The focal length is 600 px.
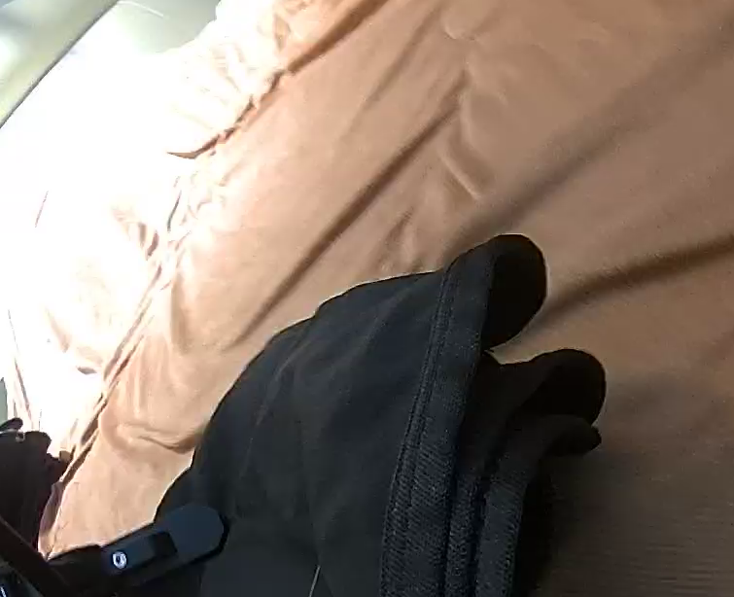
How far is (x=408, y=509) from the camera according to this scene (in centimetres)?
8.8

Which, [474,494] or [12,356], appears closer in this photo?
[474,494]

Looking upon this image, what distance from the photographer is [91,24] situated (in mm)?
1279

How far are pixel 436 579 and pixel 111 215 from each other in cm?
82.1

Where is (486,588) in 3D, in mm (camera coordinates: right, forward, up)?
(17, 80, -41)

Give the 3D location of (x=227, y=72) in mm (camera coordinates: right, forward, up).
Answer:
(-216, 902, 359)

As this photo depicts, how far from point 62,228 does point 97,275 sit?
0.173 meters

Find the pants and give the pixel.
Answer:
(333, 437)

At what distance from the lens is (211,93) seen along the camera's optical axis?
88.0cm

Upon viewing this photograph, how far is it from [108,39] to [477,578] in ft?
5.007

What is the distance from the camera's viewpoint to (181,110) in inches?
35.07

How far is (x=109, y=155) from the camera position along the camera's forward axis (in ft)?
2.979

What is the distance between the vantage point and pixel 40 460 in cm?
54.6

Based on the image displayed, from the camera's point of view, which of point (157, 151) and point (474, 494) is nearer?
point (474, 494)

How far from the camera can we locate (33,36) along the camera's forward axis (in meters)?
1.192

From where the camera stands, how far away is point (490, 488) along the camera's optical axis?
0.090 metres

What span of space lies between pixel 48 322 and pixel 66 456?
25.1 centimetres
